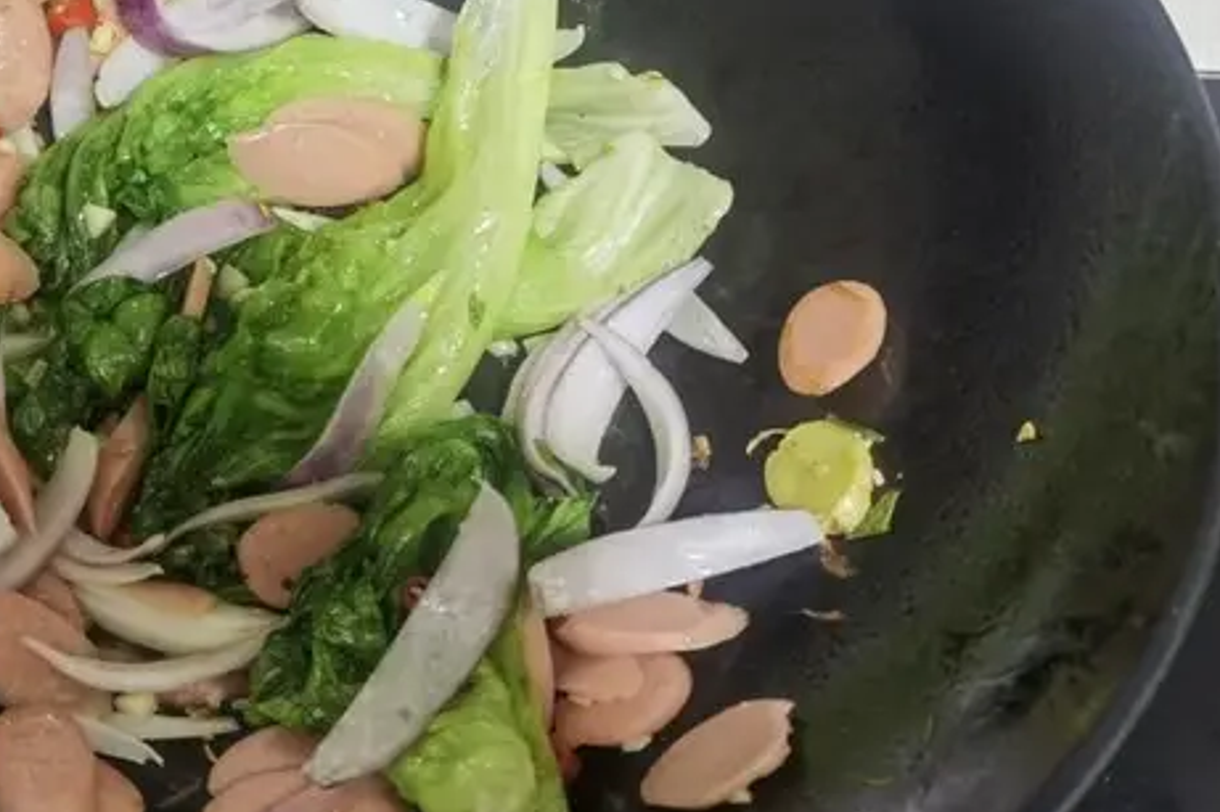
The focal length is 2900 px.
**Question:** Camera-to-green lettuce leaf located at (379, 268) range?
**Answer:** 53.7 cm.

**Question:** What depth would a depth sensor at the camera report for the pink sausage round located at (652, 625)?
**Answer:** 49.5 cm.

**Question:** What is the distance between the pink sausage round located at (652, 625) and the green lettuce leaf located at (379, 268), measured point to point?
**Answer:** 8.6 cm.

